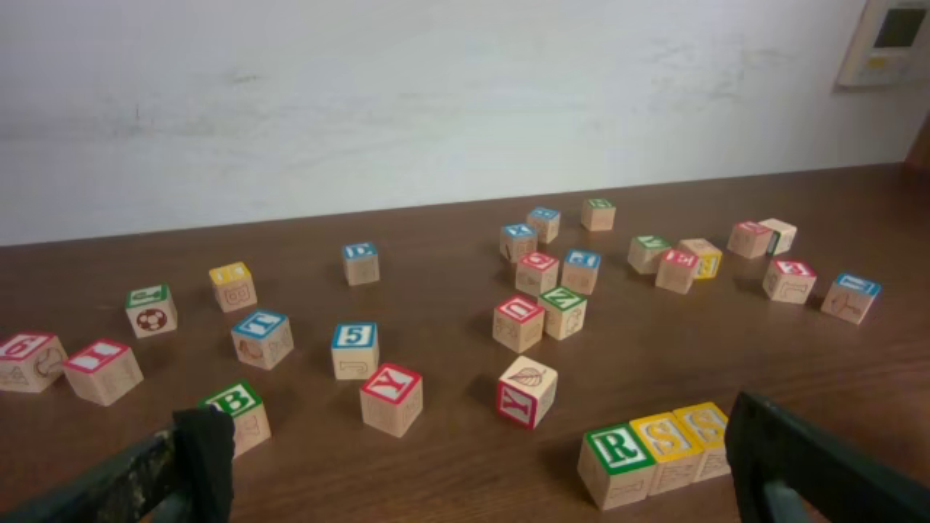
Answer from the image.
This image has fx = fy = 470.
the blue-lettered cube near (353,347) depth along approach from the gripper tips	20.6 centimeters
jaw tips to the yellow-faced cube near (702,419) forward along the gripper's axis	14.4 centimeters
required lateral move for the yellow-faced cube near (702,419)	right
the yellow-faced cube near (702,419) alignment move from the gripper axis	right by 14.5 centimeters; down by 13.9 centimeters
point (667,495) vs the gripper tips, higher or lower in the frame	lower
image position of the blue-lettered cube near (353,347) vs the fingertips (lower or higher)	higher
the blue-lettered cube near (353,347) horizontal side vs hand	left
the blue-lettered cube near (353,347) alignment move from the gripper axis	left by 8.0 centimeters; down by 13.2 centimeters
